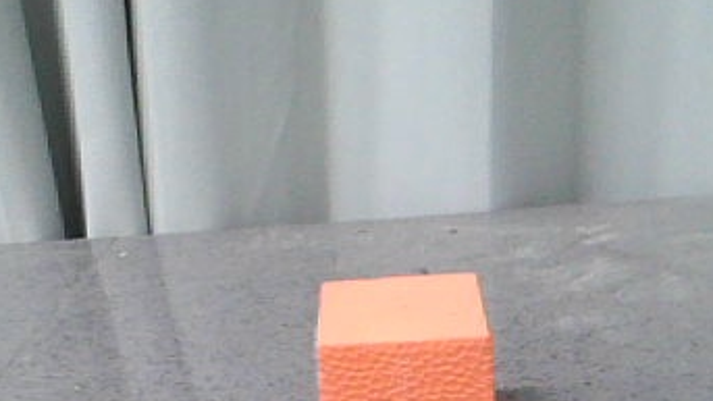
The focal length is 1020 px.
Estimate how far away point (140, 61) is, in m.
0.653
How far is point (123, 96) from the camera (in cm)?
65.9
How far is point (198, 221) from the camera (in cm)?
69.1
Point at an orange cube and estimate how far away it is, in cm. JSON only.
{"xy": [404, 341], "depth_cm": 33.9}
